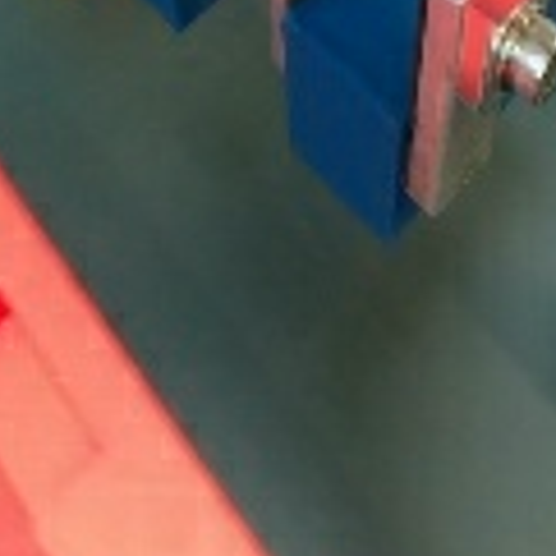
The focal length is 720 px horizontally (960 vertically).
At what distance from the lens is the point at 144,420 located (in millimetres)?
154

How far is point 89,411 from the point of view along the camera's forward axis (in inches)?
6.12

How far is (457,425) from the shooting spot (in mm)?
208

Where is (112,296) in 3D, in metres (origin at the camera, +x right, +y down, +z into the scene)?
(-0.051, 0.004, 0.228)

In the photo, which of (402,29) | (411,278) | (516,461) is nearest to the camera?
(402,29)

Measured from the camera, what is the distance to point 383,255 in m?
0.23

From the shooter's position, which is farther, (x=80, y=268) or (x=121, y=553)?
(x=80, y=268)

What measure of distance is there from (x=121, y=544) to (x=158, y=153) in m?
0.13

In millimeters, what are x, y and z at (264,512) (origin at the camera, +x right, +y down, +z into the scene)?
(-3, 48, 200)

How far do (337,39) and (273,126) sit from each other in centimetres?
11.2

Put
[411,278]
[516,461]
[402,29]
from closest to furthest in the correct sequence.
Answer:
1. [402,29]
2. [516,461]
3. [411,278]

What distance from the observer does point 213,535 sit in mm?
145

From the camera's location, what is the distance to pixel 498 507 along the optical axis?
0.649ft

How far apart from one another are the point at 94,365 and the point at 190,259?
76 millimetres

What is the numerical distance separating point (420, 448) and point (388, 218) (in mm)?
76

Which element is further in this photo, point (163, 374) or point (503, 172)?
point (503, 172)

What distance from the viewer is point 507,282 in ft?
0.74

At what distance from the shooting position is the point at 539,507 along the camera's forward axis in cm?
19.7

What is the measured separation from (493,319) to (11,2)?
199mm

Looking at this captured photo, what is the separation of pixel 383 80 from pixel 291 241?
102mm

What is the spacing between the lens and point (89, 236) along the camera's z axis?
23.6 cm

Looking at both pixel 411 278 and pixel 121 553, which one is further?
pixel 411 278

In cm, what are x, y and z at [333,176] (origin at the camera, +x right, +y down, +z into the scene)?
(1.2, -1.7, 15.6)
